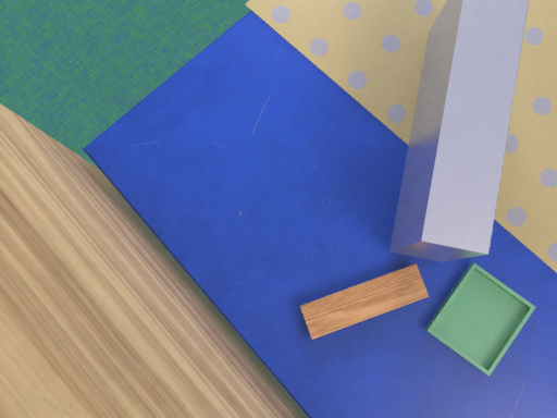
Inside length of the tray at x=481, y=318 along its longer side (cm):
6.9
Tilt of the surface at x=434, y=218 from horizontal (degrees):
0
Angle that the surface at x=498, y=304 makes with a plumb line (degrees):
90
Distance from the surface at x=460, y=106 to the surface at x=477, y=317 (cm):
21.3
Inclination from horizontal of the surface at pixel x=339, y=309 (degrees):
0
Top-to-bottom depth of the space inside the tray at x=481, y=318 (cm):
0.8
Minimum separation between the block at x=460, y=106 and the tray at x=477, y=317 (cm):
2.3
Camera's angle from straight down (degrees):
7
